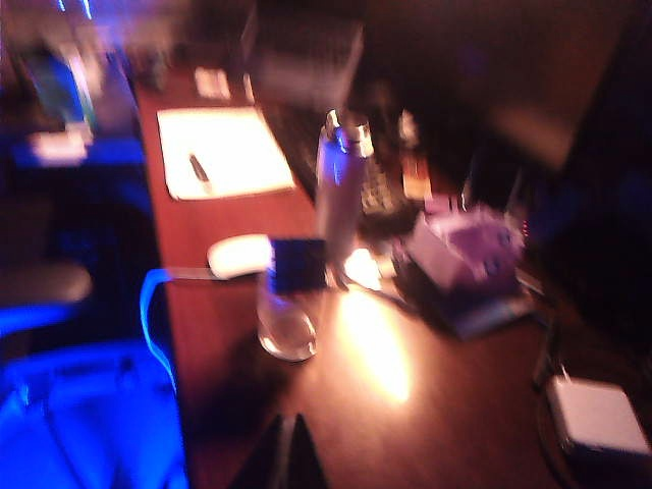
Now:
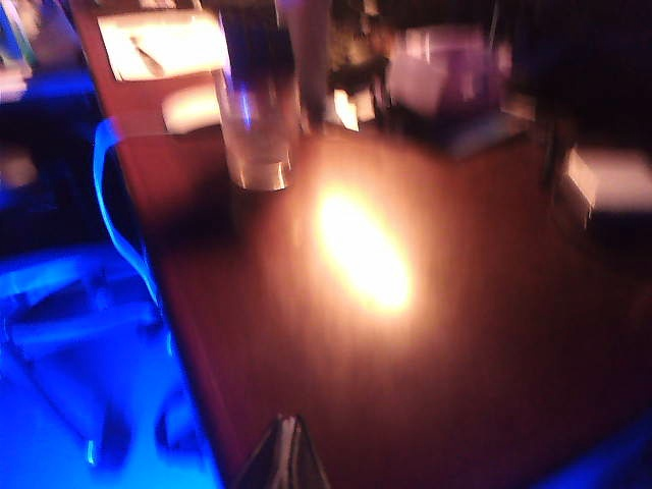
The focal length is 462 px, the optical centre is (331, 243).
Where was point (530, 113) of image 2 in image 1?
[540, 286]
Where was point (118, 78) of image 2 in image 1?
[172, 194]
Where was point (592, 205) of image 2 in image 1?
[570, 438]
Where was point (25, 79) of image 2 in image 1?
[86, 146]
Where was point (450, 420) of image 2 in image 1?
out of view
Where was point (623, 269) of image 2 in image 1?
out of view
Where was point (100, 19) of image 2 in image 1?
[160, 114]
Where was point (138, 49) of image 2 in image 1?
[192, 158]
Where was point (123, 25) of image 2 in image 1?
[182, 120]
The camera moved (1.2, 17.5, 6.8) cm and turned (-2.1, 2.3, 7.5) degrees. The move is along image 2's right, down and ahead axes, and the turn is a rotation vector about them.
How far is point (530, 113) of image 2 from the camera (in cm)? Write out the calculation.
In image 1: (540, 286)
Lens distortion: small
Without the rotation = (540, 286) rotated by (2.1, -2.3, -7.5) degrees = (520, 243)
Parallax in y = 243 - 113 = 130 px
Pixels from centre = 243 - 243 = 0 px
Depth = (focal length * move down - pixels from centre * move ahead) / parallax = (462 * 17.5 - 0 * 6.8) / 130 = (8085 - 0) / 130 = 8085 / 130 = 62.2 cm
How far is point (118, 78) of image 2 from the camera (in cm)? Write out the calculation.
In image 1: (172, 194)
Lens distortion: small
Without the rotation = (172, 194) rotated by (2.1, -2.3, -7.5) degrees = (144, 199)
Parallax in y = 199 - 78 = 121 px
Pixels from centre = 199 - 243 = -44 px
Depth = (focal length * move down - pixels from centre * move ahead) / parallax = (462 * 17.5 - (-44) * 6.8) / 121 = (8085 - (-299.2)) / 121 = 8384.2 / 121 = 69.3 cm
